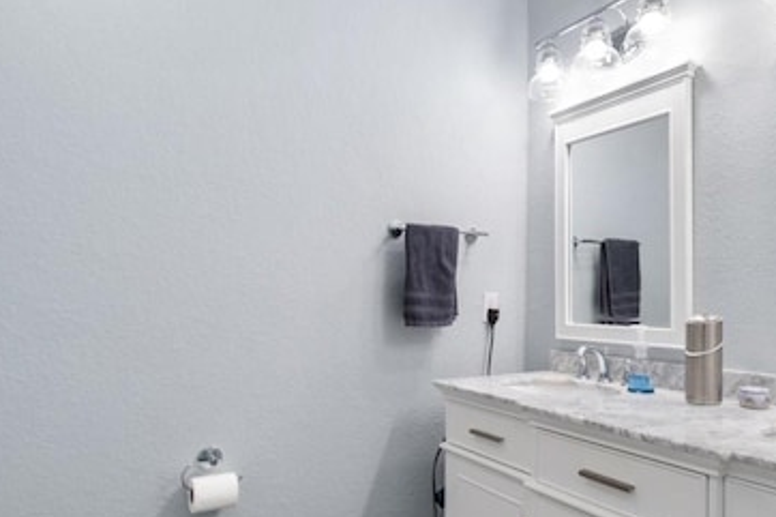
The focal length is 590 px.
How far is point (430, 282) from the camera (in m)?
2.074
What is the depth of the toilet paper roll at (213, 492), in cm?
166.4
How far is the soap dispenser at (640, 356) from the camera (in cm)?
197.1
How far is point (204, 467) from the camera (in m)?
1.740
